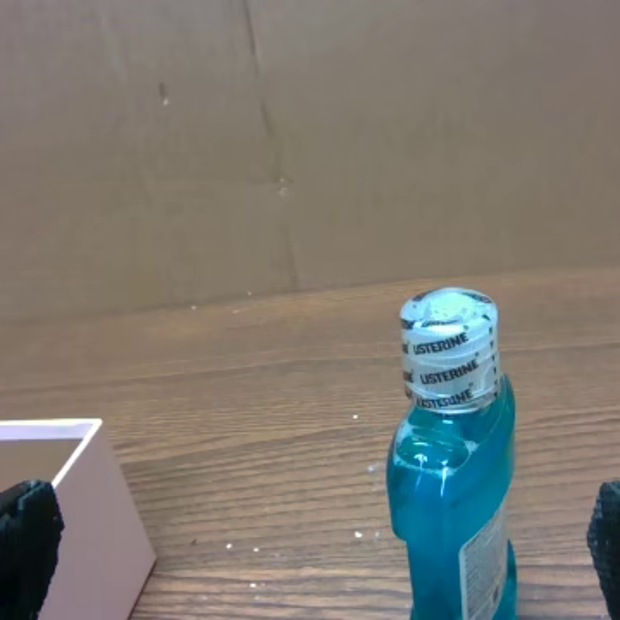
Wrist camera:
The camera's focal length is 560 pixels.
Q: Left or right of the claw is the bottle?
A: Right.
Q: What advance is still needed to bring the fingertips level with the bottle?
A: 6.8 cm.
